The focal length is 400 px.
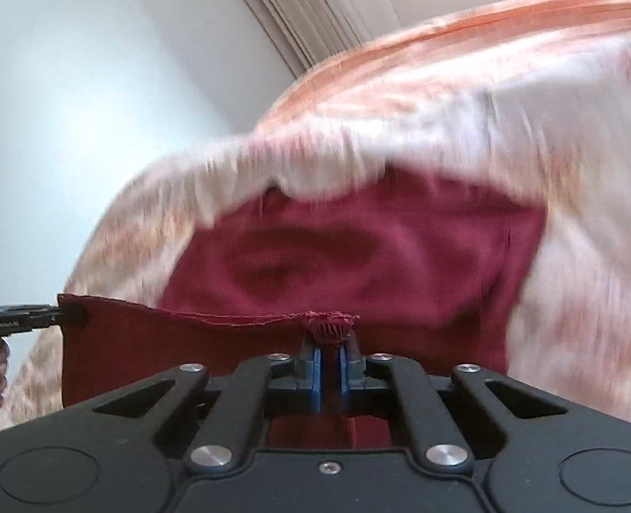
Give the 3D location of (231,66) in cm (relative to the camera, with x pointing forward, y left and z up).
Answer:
(216.2, 50.8, 112.3)

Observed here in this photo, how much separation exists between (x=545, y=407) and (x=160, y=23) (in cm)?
229.2

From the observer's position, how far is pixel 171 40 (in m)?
1.826

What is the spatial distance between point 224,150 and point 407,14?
200.5 cm

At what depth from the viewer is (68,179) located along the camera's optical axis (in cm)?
142.7

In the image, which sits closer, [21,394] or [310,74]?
[21,394]

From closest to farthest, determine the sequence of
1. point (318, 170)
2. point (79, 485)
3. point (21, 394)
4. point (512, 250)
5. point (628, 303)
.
1. point (79, 485)
2. point (628, 303)
3. point (512, 250)
4. point (318, 170)
5. point (21, 394)

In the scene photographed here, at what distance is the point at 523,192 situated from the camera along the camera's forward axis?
320 mm

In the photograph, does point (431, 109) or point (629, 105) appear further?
point (431, 109)

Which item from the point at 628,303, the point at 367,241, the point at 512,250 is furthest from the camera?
the point at 367,241

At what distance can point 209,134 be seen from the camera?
6.712ft

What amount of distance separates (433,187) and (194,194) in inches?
17.21

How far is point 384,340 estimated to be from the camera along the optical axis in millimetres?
274

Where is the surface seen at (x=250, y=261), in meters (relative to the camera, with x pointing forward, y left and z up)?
(0.426, 0.070, -0.006)

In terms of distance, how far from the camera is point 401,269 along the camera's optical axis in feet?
0.999

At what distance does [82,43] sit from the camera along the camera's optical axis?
56.43 inches

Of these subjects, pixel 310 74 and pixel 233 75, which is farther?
pixel 233 75

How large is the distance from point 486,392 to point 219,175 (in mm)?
616

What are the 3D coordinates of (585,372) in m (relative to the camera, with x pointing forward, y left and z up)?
(0.190, -0.157, -0.070)

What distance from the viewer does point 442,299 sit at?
0.271 m

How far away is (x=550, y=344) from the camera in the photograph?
21.6cm

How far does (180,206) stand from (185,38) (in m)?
1.734

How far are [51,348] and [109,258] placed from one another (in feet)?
0.694
